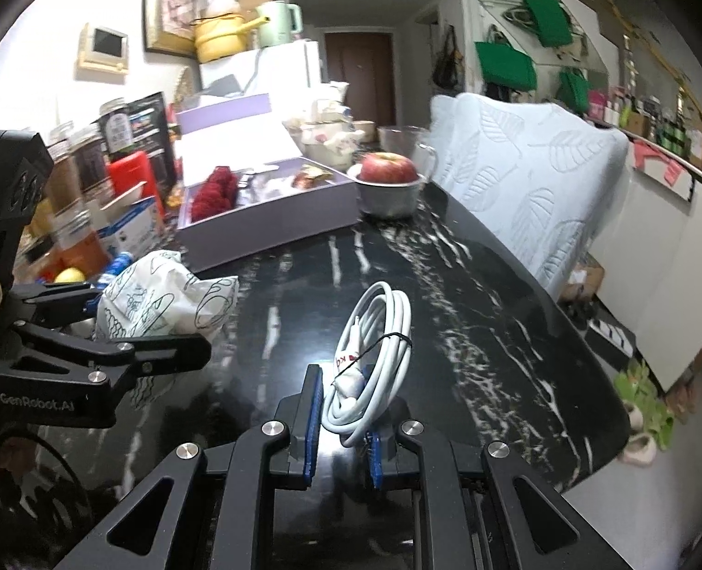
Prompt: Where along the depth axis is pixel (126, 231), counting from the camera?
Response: It's about 28.5 cm away.

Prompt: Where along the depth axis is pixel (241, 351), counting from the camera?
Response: It's about 18.3 cm away.

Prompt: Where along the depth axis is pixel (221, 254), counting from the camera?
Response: It's about 27.1 cm away.

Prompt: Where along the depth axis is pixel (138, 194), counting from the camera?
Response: It's about 31.6 cm away.

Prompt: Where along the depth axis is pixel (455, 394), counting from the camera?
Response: It's about 15.0 cm away.

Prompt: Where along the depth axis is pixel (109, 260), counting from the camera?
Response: It's about 28.1 cm away.

